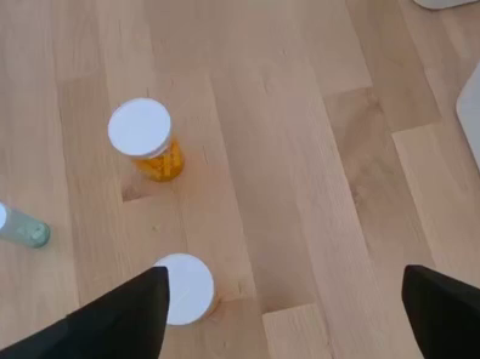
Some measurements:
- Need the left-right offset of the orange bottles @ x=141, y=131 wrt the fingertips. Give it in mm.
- 87 millimeters left, more or less.
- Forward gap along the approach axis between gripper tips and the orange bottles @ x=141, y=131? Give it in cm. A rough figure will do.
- The orange bottles @ x=141, y=131: 18 centimeters.
